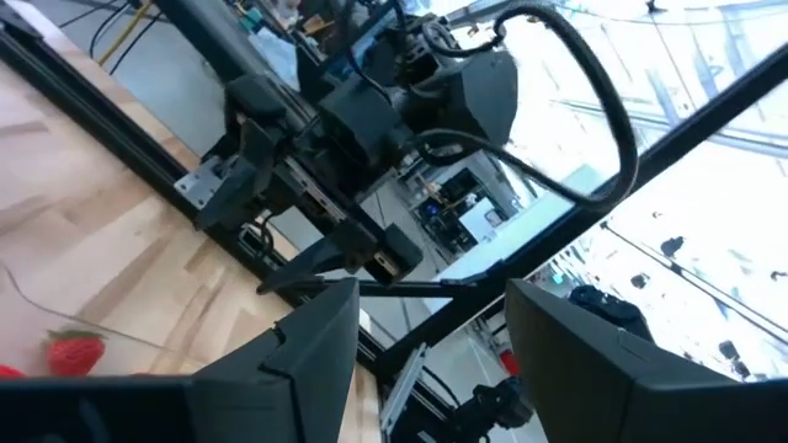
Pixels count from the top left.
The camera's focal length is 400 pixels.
Prompt: For alignment with the red fruit at [75, 350], what lateral step should the arm take? Use a full sentence.
Response: The sideways correction needed to align the end effector with the red fruit at [75, 350] is 9.6 inches left.

Prompt: I'd like the distance from the camera to the red fruit at [75, 350]. Use a full sentence.
Response: Looking through the camera, the red fruit at [75, 350] is about 11.3 inches away.

